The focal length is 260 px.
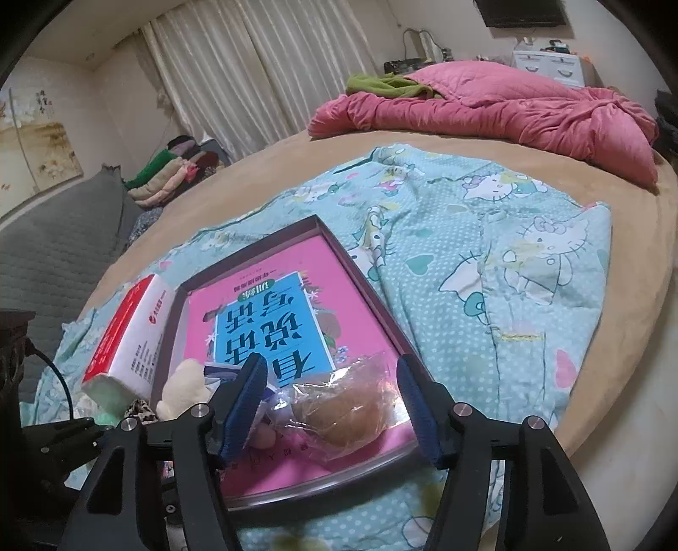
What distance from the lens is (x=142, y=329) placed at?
23.0 cm

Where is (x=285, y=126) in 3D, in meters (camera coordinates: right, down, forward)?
(-0.521, -1.757, 2.388)

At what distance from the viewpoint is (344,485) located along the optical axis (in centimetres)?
10.7

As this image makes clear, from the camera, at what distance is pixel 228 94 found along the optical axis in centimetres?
196.5

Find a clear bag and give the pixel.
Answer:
(343, 409)

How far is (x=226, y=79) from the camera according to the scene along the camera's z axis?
1857 millimetres

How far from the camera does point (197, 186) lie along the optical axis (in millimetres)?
1438

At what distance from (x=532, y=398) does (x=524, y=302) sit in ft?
0.265

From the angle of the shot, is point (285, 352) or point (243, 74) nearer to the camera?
point (285, 352)

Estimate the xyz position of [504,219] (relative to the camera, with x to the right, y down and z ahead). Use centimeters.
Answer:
(18.5, -7.7, 23.5)

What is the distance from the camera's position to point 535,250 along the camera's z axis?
7.46 inches

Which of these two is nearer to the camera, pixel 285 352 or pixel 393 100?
pixel 285 352

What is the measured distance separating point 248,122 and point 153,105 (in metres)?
1.132

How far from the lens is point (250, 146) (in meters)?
2.390

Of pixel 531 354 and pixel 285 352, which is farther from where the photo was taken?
pixel 285 352

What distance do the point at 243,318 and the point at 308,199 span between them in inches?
11.56

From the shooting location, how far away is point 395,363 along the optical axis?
7.02 inches

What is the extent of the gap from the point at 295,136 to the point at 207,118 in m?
1.486
